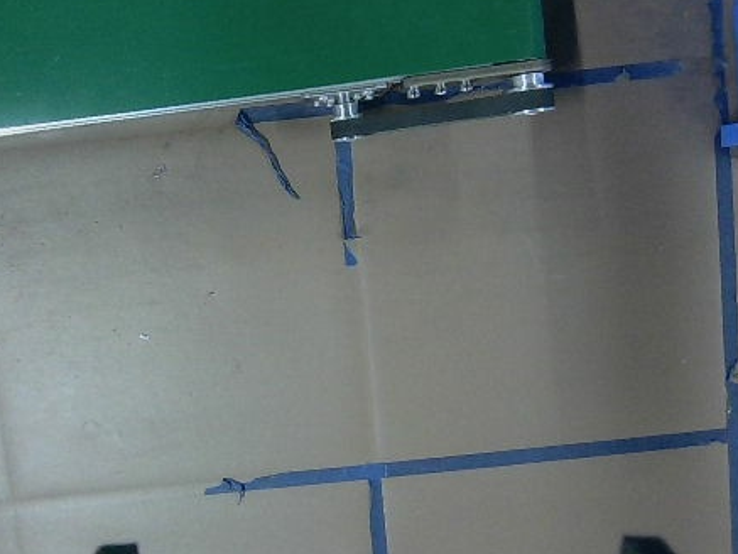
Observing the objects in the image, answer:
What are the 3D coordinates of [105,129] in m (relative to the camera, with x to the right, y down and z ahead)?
(-0.168, -0.094, 0.490)

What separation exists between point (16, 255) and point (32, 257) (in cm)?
1.1

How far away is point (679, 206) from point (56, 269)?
40.3 centimetres

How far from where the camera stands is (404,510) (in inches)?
20.84

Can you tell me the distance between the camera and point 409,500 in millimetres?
529

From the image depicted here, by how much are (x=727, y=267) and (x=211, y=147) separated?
0.340m

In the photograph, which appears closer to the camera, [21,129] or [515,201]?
[21,129]

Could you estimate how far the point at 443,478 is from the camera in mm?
528

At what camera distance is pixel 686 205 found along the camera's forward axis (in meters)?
0.516

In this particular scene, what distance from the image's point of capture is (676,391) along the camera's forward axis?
1.739ft

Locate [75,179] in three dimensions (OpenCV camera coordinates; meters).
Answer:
(-0.188, -0.062, 0.493)

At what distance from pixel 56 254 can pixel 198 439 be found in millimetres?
153

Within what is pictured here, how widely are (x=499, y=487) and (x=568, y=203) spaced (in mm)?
193

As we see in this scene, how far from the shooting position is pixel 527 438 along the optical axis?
52.8 centimetres

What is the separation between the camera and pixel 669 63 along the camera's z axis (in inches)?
19.87

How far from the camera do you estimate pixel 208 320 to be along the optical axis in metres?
0.508

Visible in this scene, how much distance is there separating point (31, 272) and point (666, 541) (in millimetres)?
458

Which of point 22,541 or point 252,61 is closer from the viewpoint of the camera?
point 252,61

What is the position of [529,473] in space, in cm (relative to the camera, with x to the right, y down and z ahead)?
(10.6, 13.1, 53.1)

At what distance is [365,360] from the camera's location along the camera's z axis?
20.34 inches
